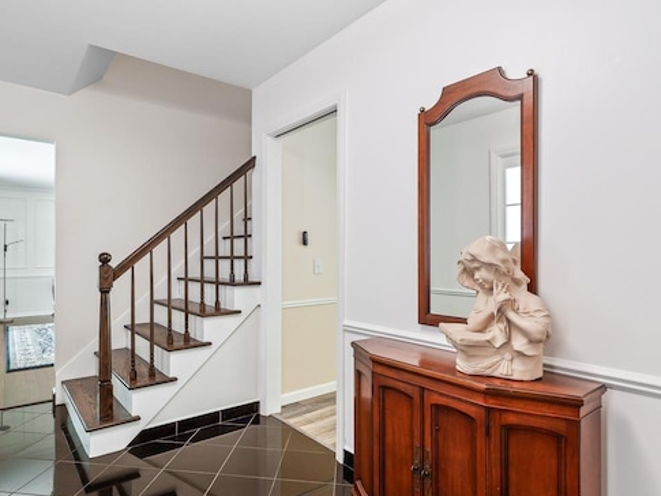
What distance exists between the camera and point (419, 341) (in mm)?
1942

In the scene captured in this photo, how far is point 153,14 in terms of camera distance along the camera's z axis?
2.14 m

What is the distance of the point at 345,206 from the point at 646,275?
136 centimetres

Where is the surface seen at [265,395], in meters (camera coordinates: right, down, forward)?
(-0.49, 1.09, 3.03)

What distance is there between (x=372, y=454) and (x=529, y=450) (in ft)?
2.21

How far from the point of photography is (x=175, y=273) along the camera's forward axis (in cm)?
369

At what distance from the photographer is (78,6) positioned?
2030 mm

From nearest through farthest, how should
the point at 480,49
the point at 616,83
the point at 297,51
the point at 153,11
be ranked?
the point at 616,83
the point at 480,49
the point at 153,11
the point at 297,51

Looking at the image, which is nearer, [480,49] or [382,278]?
[480,49]

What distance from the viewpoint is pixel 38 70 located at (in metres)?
2.70

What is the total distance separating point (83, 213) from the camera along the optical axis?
127 inches

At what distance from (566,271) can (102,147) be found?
11.1 ft

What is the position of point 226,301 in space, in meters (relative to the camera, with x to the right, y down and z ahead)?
(-0.79, 0.41, 3.09)

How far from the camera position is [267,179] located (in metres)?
3.04

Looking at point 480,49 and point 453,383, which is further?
point 480,49

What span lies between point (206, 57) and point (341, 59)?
0.92m

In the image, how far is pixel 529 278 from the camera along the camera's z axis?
1.57 m

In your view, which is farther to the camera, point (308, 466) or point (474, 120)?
point (308, 466)

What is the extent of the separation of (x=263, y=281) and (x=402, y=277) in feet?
4.28

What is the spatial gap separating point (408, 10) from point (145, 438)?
2813 millimetres

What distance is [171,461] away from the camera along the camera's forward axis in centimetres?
229

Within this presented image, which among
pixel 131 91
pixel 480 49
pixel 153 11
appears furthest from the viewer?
pixel 131 91

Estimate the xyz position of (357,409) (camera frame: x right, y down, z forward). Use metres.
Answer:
(0.12, 0.74, 1.94)
